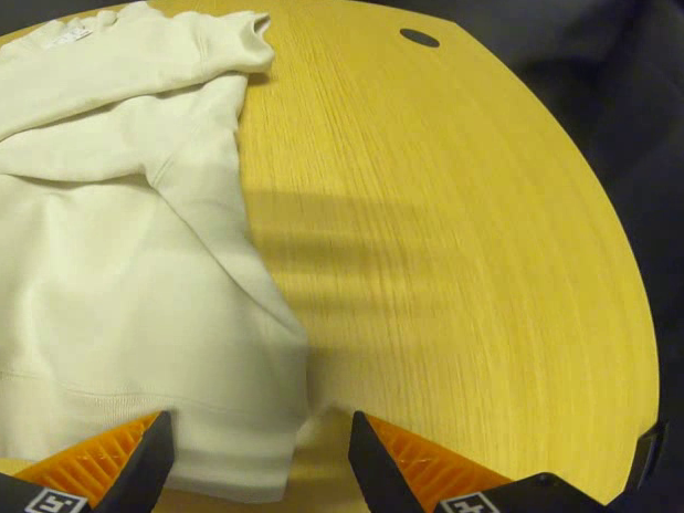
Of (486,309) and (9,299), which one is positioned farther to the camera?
(486,309)

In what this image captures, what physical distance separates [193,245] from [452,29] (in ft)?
1.924

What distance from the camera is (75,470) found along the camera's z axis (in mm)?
67

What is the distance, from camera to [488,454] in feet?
0.539

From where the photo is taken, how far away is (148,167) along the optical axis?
7.05 inches

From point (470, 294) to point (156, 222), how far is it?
7.50 inches

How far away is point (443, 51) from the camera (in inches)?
15.33

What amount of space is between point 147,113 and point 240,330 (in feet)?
0.611

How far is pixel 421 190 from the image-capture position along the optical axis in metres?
0.243

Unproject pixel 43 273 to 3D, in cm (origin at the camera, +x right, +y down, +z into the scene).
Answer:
(-15.5, 0.8, 13.8)

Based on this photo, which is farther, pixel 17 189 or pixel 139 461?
pixel 17 189

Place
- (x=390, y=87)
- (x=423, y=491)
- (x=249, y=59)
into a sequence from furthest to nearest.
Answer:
(x=390, y=87)
(x=249, y=59)
(x=423, y=491)

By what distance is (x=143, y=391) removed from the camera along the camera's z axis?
126mm

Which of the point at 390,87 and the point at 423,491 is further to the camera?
the point at 390,87

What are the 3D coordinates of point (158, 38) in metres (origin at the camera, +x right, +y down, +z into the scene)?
(-0.161, -0.250, 0.252)

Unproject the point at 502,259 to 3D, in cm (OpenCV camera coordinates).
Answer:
(11.4, 0.1, 23.3)

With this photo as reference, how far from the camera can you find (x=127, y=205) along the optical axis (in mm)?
173

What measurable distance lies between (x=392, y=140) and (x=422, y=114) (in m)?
0.063

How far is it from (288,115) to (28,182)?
0.641 feet

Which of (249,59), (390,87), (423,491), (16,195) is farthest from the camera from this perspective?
(390,87)

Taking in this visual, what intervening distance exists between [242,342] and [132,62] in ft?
0.929

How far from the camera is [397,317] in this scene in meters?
0.192

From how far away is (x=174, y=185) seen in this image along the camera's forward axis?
17.8cm
